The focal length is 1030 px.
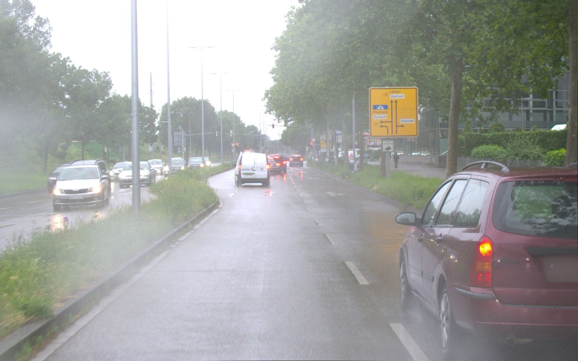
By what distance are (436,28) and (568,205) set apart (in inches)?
1227

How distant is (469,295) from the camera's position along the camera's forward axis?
686cm

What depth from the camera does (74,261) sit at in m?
11.6

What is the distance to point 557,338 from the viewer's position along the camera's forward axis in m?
6.47

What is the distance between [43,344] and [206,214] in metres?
16.7

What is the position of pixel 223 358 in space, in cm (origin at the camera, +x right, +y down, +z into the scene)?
(-49, 139, 794)

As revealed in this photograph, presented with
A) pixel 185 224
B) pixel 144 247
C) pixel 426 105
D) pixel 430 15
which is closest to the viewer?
pixel 144 247

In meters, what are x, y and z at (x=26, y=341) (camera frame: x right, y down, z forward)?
(-1.96, 1.24, 7.79)

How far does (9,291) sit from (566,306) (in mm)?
4965

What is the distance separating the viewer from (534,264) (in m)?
6.55

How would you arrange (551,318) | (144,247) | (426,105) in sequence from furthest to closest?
(426,105) > (144,247) > (551,318)

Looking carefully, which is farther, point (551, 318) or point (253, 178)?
point (253, 178)

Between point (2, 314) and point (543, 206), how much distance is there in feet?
14.0

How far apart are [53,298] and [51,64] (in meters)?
54.9

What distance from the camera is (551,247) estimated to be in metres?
6.55

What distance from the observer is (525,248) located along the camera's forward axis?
6.58 metres

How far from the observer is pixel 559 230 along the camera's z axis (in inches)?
259

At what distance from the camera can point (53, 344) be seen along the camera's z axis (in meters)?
8.36

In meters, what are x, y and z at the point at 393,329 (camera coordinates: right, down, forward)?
(0.94, 1.36, 9.18)

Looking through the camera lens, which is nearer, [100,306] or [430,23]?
[100,306]

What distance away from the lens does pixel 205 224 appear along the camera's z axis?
23255 millimetres

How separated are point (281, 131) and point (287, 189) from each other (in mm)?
3081

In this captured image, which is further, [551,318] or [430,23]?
[430,23]
